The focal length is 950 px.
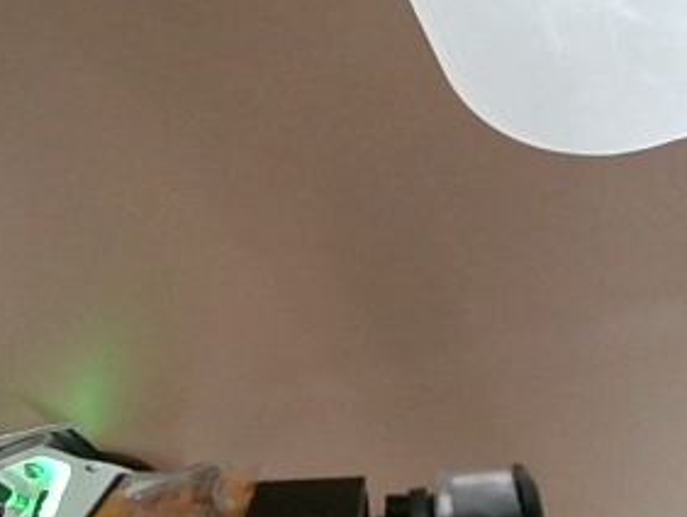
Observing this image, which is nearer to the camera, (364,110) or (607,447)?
(364,110)

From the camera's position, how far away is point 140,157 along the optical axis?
0.57 meters

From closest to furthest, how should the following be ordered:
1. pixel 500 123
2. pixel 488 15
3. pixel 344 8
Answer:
pixel 488 15 < pixel 500 123 < pixel 344 8

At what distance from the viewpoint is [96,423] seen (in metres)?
0.78

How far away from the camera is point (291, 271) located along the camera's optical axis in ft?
2.07

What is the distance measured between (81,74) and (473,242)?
25.5 centimetres

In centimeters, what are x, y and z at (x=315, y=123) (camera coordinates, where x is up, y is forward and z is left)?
(7.7, 54.0, 1.5)

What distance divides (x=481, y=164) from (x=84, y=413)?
40.3 cm

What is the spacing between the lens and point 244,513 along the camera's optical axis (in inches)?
5.30

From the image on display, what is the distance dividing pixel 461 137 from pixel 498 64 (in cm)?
21.0

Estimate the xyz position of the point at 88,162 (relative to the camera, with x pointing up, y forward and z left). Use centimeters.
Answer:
(5.7, 57.3, 15.2)

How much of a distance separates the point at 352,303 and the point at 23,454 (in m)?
0.34

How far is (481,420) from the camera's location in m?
0.74

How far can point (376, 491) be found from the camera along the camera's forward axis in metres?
0.82

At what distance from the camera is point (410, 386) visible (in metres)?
0.71

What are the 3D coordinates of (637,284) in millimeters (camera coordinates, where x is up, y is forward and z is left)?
(-17, 614, -194)

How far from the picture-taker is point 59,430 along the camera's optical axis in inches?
31.00

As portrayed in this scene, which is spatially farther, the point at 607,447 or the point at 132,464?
the point at 132,464

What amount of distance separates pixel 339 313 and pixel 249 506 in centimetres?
52.2

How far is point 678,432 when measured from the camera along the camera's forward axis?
2.402 feet

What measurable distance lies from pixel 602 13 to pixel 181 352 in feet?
1.53

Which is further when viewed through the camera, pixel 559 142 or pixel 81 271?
pixel 81 271

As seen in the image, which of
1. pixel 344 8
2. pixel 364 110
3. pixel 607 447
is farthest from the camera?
pixel 607 447
